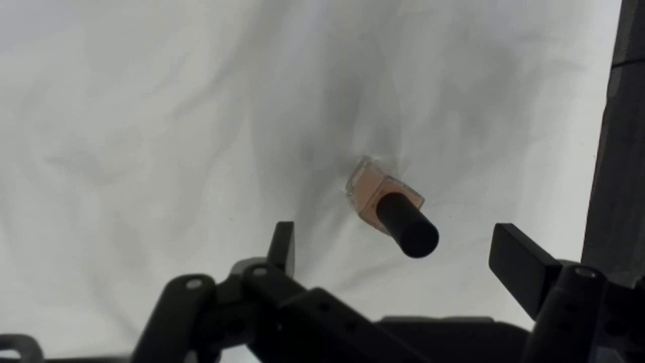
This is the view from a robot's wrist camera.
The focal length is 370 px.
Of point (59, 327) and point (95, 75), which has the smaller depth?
point (95, 75)

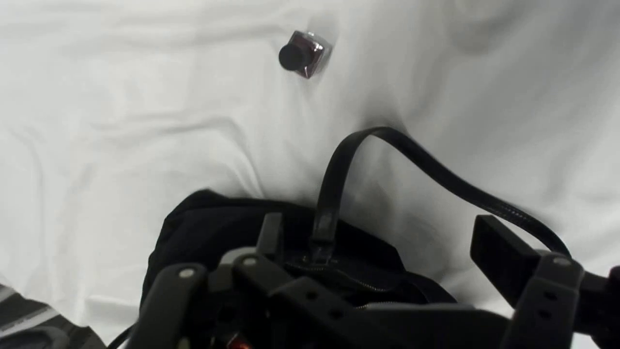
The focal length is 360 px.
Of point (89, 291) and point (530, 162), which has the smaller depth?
point (530, 162)

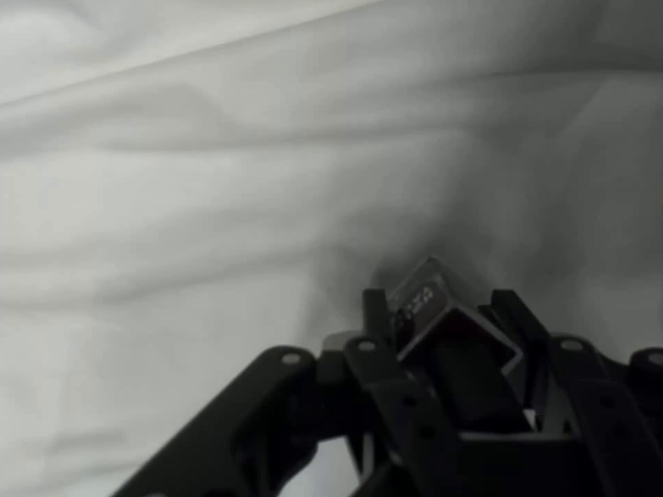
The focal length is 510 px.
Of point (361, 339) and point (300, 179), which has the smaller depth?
point (361, 339)

